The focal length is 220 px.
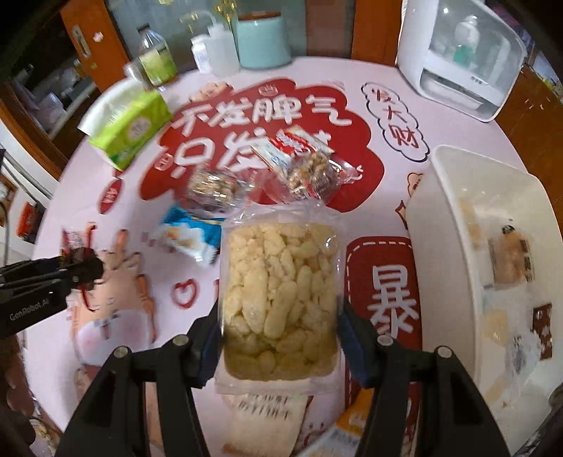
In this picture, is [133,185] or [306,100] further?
[306,100]

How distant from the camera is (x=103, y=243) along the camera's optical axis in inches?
8.56

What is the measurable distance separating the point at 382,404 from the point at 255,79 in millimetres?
468

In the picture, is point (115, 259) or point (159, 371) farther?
point (115, 259)

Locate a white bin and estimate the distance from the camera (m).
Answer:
(454,267), 0.113 m

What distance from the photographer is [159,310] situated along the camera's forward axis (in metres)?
0.18

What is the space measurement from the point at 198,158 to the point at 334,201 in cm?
18.1

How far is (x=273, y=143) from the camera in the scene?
0.752ft

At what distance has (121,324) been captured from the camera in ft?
0.58

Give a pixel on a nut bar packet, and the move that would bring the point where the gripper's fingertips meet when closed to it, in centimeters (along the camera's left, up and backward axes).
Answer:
[211, 190], offset (6.8, 8.6, -6.4)

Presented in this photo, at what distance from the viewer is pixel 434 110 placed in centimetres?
27.7

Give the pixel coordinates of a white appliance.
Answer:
(464, 59)

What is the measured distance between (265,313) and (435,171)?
0.15 meters

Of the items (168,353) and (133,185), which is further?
(133,185)

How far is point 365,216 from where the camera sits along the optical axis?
0.672 ft

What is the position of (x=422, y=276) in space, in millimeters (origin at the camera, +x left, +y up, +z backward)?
(-126, -31, -163)

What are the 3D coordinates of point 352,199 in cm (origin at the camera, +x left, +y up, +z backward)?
(-7.3, 4.4, -21.3)

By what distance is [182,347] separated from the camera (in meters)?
0.07

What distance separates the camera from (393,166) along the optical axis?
8.94 inches

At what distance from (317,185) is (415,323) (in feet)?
0.53

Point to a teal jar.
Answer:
(260,39)

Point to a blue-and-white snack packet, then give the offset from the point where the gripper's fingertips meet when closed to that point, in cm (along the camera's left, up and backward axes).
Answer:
[190, 239], offset (8.7, 3.9, -5.8)
